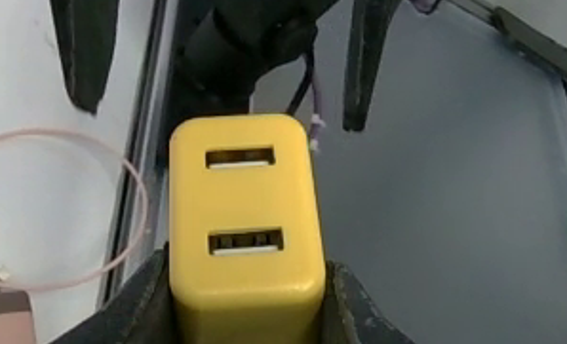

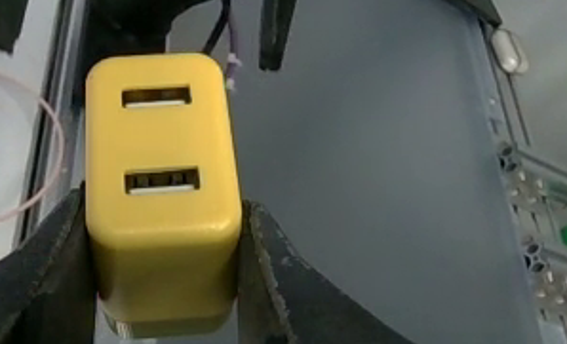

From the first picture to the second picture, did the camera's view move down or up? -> Down.
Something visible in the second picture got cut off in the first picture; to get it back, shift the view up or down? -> Down.
